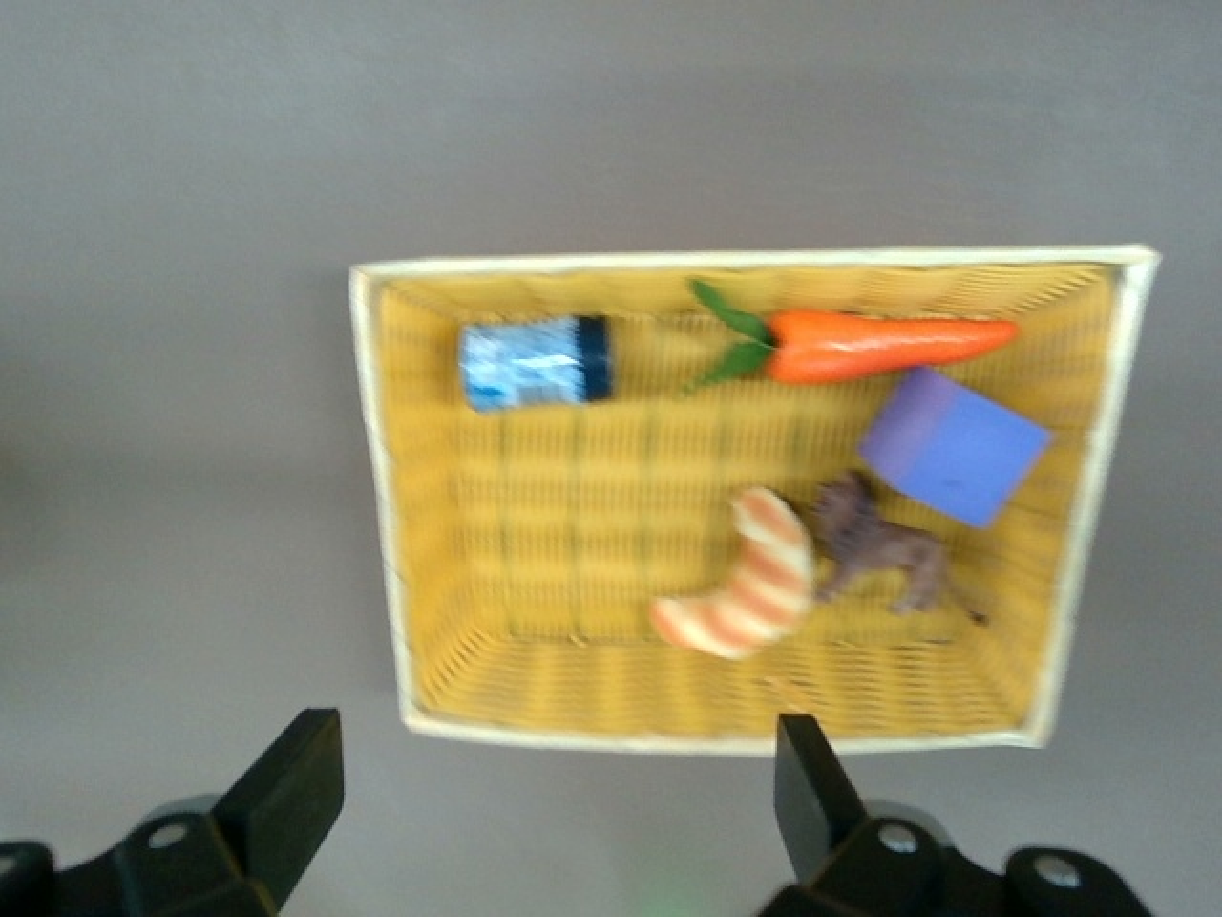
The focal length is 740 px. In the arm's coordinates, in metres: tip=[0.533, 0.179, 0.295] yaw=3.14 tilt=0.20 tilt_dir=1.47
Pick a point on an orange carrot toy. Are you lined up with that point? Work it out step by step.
Orange carrot toy: pixel (804, 344)
Going straight down, the gripper lands at: (601, 409)
Error right in the picture ≈ 0.109 m
Error up in the picture ≈ 0.044 m
Picture right, in the arm's axes = (cos(yaw), sin(yaw)) = (cos(3.14), sin(3.14)) = (-1.000, 0.002)
Picture up, in the arm's axes = (-sin(yaw), cos(yaw)) = (-0.002, -1.000)
Move = error right × picture right + error up × picture up = 0.109 × (-1.000, 0.002) + 0.044 × (-0.002, -1.000) = (-0.109, -0.044) m
Target = tip + move = (0.533, 0.179) + (-0.109, -0.044) = (0.424, 0.135) m
Length of the move = √((-0.109)² + (-0.044)²) = 0.118 m
Lined up (within 0.02 m)? 0.118 ≥ 0.02, so no
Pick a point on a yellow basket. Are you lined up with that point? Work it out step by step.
Yellow basket: pixel (537, 524)
Going straight down, the gripper lands at: (601, 409)
Error right in the picture ≈ -0.043 m
Error up in the picture ≈ -0.074 m
Picture right, in the arm's axes = (cos(yaw), sin(yaw)) = (cos(3.14), sin(3.14)) = (-1.000, 0.002)
Picture up, in the arm's axes = (-sin(yaw), cos(yaw)) = (-0.002, -1.000)
Move = error right × picture right + error up × picture up = -0.043 × (-1.000, 0.002) + (-0.074) × (-0.002, -1.000) = (0.043, 0.074) m
Target = tip + move = (0.533, 0.179) + (0.043, 0.074) = (0.576, 0.253) m
Length of the move = √(0.043² + 0.074²) = 0.086 m
Lined up (within 0.02 m)? 0.086 ≥ 0.02, so no
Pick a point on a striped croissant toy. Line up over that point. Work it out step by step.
Striped croissant toy: pixel (728, 621)
Going straight down, the gripper lands at: (601, 409)
Error right in the picture ≈ 0.075 m
Error up in the picture ≈ -0.127 m
Picture right, in the arm's axes = (cos(yaw), sin(yaw)) = (cos(3.14), sin(3.14)) = (-1.000, 0.002)
Picture up, in the arm's axes = (-sin(yaw), cos(yaw)) = (-0.002, -1.000)
Move = error right × picture right + error up × picture up = 0.075 × (-1.000, 0.002) + (-0.127) × (-0.002, -1.000) = (-0.075, 0.127) m
Target = tip + move = (0.533, 0.179) + (-0.075, 0.127) = (0.458, 0.306) m
Length of the move = √((-0.075)² + 0.127²) = 0.147 m
Lined up before moving (within 0.02 m)? 0.147 ≥ 0.02, so no
